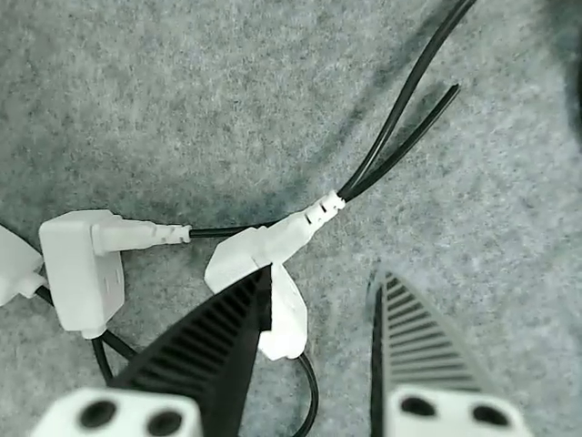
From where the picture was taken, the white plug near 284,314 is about 15.4 centimeters away.
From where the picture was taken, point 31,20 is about 16.7 centimeters away.
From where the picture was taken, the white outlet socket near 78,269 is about 16.6 centimeters away.
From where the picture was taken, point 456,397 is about 7.7 centimeters away.
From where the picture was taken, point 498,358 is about 17.6 centimeters away.
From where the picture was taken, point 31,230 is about 19.4 centimeters away.
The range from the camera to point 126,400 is 7.5 centimeters.
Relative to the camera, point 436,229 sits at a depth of 16.5 centimeters.
